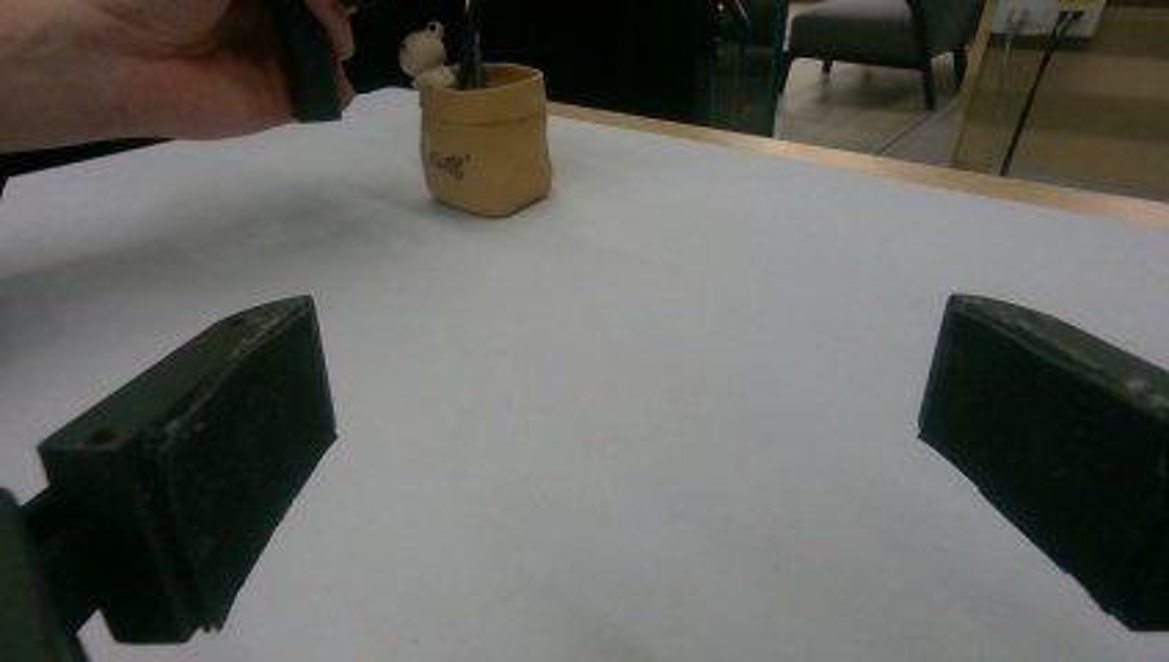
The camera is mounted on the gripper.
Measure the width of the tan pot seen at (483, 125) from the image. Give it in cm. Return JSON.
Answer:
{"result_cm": 7.7}
